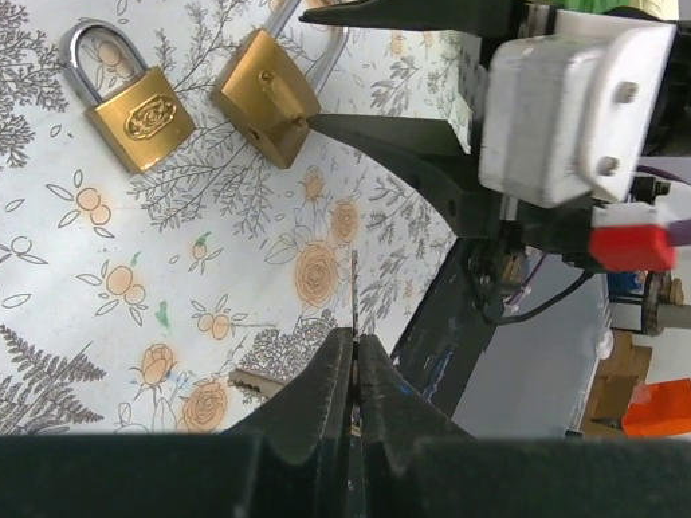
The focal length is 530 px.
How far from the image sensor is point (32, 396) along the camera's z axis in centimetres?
20.5

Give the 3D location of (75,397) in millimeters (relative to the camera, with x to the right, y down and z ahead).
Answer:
(-112, 58, 218)

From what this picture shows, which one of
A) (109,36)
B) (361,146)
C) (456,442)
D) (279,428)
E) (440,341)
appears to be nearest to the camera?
(456,442)

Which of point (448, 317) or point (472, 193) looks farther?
point (448, 317)

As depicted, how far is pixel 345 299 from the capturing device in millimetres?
355

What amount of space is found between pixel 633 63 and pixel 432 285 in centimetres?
32.6

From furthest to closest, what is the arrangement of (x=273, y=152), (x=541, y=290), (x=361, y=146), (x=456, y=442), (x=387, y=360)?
(x=541, y=290), (x=273, y=152), (x=361, y=146), (x=387, y=360), (x=456, y=442)

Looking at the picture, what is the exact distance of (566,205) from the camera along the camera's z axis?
0.15 metres

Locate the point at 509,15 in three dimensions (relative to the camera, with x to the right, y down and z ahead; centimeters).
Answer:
(5.5, -8.2, 17.8)

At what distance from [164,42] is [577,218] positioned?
194mm

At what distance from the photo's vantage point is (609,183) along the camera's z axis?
146mm

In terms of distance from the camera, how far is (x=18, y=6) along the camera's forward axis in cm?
19.5

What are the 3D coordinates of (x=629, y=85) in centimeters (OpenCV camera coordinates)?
(7.3, -4.4, 13.3)

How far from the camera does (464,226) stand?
0.694 feet

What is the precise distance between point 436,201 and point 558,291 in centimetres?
56.4

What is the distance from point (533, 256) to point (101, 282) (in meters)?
0.53

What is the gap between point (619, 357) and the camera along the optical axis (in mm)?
2251

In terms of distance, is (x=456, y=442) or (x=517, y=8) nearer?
(x=456, y=442)

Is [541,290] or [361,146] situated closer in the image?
[361,146]

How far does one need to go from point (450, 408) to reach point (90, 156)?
15.01 inches

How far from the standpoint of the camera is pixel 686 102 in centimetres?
20.7

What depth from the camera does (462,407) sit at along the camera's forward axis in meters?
0.51

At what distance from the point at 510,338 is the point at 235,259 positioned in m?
0.41
